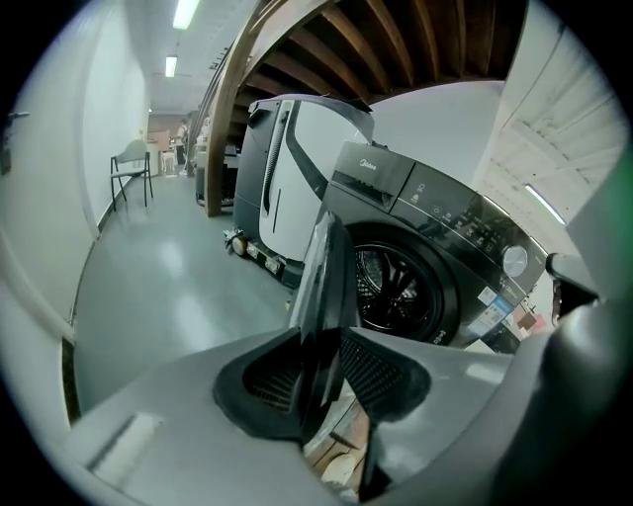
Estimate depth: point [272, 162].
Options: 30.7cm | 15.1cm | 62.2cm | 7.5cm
62.2cm

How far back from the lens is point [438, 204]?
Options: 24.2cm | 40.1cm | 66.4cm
24.2cm

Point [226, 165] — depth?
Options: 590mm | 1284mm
1284mm

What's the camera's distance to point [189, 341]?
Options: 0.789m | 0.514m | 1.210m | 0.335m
0.514m

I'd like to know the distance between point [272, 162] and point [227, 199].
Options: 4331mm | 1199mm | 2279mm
1199mm

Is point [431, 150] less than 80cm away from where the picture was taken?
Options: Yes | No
No

